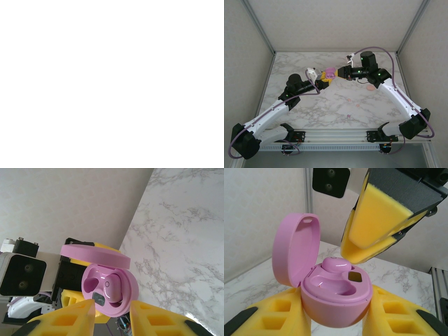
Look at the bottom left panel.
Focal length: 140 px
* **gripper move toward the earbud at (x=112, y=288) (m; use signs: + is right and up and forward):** 0.00, 0.01, 0.01
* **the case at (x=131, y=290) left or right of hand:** right
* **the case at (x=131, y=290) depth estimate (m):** 0.10
